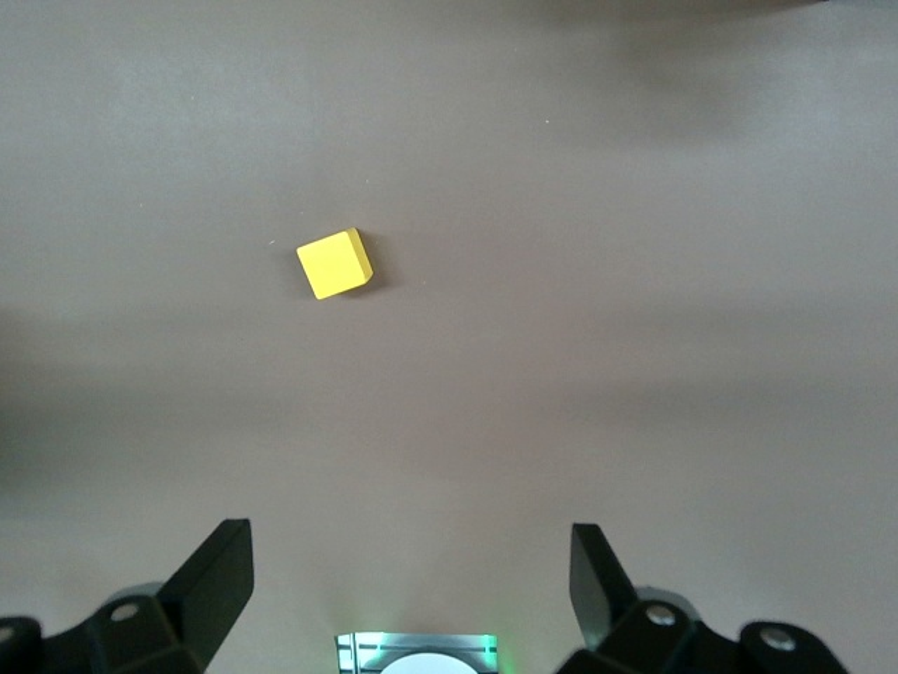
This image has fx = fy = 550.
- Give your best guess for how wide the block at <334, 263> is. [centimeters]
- I'd estimate 5.7 cm.
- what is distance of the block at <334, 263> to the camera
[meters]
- About 0.484 m from the camera.
